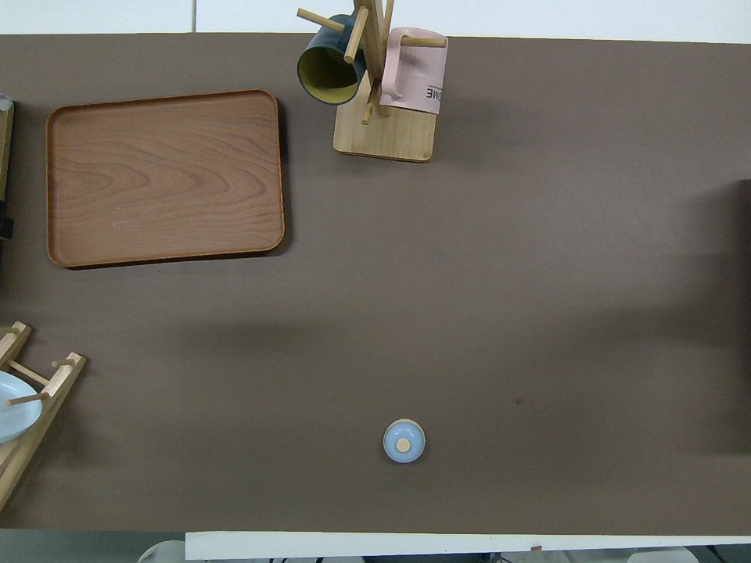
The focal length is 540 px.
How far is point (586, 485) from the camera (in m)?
0.82
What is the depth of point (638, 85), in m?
0.88
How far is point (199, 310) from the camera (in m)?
0.84
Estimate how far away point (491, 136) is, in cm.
87.6
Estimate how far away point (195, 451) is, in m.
0.82
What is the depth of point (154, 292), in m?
0.84
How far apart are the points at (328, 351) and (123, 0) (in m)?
0.68
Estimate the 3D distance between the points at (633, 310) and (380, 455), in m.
0.46
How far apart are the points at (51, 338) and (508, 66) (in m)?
0.85
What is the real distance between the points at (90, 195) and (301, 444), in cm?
52.0
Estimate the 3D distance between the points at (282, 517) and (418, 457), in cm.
22.6
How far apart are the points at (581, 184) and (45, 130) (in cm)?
87.4
